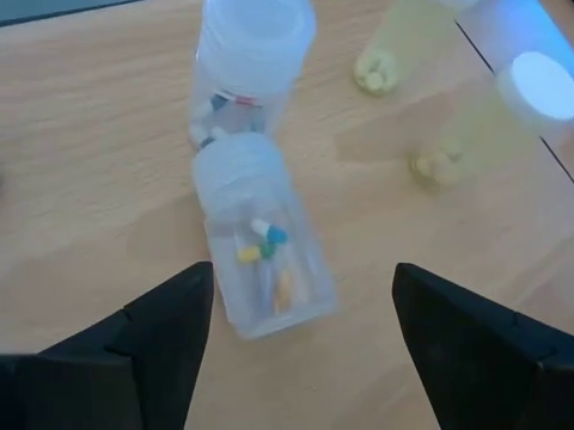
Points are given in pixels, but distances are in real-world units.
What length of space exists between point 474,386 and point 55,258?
12.5 centimetres

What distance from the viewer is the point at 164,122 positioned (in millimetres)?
153

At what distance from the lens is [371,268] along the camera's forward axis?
159 mm

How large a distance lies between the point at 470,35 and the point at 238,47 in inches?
10.51

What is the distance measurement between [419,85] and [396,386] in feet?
0.48

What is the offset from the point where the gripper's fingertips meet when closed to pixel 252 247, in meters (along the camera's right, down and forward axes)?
(-0.016, -0.009, 0.018)

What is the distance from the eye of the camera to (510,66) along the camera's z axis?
134 millimetres

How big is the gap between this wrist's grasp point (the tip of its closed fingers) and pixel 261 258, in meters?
0.02

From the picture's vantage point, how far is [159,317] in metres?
0.07

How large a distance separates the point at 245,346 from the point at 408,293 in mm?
63

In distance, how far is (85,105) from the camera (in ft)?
0.48

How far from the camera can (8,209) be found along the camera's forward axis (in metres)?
0.12

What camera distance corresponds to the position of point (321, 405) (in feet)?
0.44

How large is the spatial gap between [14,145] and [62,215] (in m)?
0.03

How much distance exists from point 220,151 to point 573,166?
0.28 meters

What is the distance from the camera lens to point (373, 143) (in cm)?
18.1

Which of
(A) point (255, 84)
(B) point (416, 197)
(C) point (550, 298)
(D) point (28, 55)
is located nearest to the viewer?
(A) point (255, 84)

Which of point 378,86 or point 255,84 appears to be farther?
point 378,86

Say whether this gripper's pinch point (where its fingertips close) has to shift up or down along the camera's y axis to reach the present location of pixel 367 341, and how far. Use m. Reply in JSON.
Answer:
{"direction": "down", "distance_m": 0.028}

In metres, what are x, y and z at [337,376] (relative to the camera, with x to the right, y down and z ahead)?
(0.018, 0.058, 0.140)

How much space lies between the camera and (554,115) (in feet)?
0.42

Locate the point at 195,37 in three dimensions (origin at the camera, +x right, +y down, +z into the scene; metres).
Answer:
(-0.041, -0.079, 0.171)

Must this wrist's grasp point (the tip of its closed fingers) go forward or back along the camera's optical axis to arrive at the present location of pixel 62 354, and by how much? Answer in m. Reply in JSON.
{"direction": "back", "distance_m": 0.052}

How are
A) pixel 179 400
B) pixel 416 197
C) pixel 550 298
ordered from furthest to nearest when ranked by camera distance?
pixel 550 298 > pixel 416 197 > pixel 179 400

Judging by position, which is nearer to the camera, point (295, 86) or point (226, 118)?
point (226, 118)

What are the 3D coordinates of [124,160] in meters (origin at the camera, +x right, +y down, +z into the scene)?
(-0.061, -0.020, 0.143)
